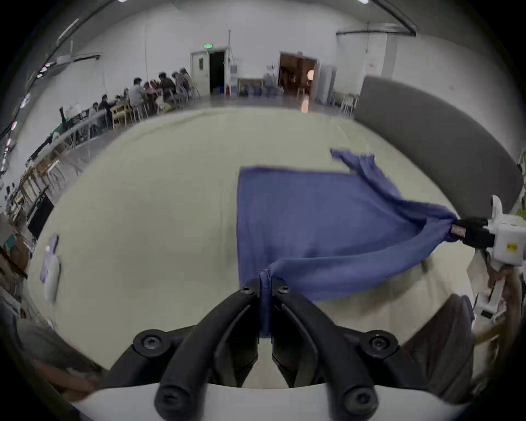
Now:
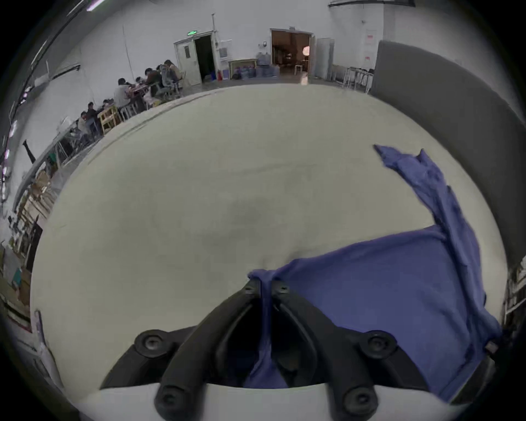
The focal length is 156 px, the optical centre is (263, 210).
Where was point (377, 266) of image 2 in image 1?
[310, 182]
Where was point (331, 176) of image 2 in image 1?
[296, 158]
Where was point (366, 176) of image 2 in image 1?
[316, 160]
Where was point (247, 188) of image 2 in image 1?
[257, 158]
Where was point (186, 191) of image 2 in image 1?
[227, 157]
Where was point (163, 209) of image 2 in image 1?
[215, 162]
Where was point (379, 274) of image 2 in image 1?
[311, 185]
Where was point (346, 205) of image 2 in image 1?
[301, 167]
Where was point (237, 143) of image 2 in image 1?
[251, 142]
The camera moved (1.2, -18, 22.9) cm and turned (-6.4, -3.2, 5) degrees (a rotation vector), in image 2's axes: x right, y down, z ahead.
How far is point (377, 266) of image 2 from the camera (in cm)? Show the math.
In image 1: (310, 182)
Lens distortion: too large to triangulate
Estimated depth ≈ 12.6 cm
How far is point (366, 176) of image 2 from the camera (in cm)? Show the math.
In image 1: (316, 160)
Lens distortion: too large to triangulate
Estimated depth ≈ 22.5 cm
